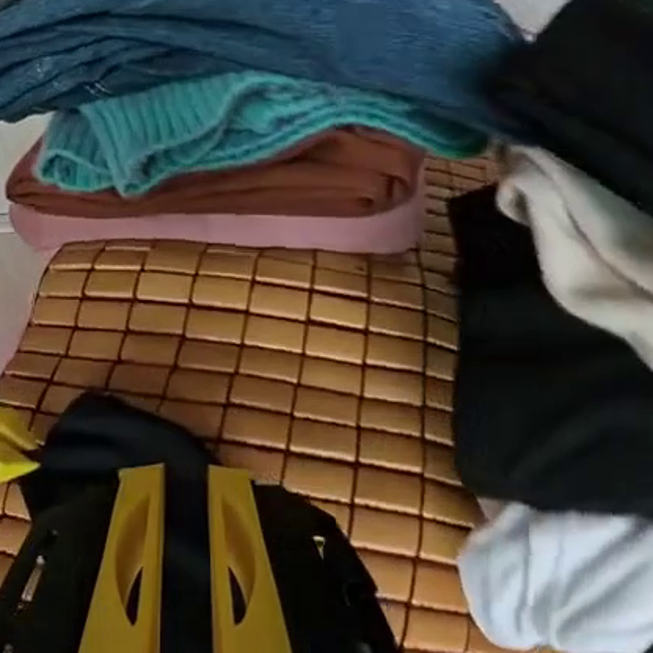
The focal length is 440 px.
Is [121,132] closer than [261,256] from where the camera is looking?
Yes

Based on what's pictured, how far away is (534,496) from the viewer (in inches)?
4.99

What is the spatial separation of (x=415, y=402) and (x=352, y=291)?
0.240ft

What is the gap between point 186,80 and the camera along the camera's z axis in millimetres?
181

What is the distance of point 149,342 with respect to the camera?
228mm

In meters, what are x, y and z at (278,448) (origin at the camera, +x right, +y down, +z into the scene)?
(-0.022, 0.056, 0.200)

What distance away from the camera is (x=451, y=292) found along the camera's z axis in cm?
27.7

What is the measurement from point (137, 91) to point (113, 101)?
13 mm

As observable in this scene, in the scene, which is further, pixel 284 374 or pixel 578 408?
pixel 284 374

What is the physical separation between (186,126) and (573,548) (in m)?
0.209

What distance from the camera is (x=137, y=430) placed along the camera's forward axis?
0.606 feet

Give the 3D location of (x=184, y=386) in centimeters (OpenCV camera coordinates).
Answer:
(-7.2, 2.9, 21.4)

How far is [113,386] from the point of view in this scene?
0.690 ft

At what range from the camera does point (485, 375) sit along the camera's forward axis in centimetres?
14.5

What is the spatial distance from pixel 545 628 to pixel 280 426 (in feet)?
0.470

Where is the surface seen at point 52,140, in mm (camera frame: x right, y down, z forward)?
(-123, -101, 186)

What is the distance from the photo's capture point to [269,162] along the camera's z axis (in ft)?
0.678

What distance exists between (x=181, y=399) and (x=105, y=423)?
0.040 m

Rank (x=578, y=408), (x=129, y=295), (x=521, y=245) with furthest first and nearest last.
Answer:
(x=129, y=295), (x=521, y=245), (x=578, y=408)

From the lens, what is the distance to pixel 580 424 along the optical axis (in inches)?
4.79

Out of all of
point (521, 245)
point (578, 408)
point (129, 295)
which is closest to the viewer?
point (578, 408)

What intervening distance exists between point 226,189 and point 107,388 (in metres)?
0.119
